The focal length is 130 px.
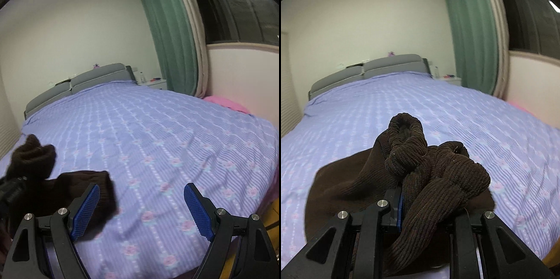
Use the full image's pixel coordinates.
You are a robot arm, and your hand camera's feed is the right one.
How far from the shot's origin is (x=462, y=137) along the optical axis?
1.134 ft

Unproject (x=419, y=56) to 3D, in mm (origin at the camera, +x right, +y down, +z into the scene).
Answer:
(-7, -1288, 1736)

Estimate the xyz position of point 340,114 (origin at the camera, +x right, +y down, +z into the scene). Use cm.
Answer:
(-46.7, -15.0, 65.6)

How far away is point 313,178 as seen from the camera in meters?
0.258

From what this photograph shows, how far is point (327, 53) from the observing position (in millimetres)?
1377

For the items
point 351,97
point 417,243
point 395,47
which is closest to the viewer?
point 417,243

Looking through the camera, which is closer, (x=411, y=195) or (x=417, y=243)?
(x=417, y=243)

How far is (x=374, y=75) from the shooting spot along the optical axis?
60.77 inches

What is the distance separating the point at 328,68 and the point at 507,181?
2.433m

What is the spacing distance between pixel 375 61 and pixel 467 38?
138.2 cm

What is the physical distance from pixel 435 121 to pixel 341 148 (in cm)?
32.5

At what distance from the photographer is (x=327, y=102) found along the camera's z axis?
1078 millimetres

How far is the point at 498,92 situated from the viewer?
1270 millimetres

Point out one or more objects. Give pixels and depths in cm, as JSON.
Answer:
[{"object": "bed", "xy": [461, 112], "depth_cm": 49.0}, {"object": "dark brown pants", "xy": [418, 171], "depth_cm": 8.7}]

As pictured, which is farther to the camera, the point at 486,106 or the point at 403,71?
the point at 403,71

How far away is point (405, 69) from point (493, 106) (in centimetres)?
146.3

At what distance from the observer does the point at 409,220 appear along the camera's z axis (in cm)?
6.2

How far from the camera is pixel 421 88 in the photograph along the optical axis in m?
0.954
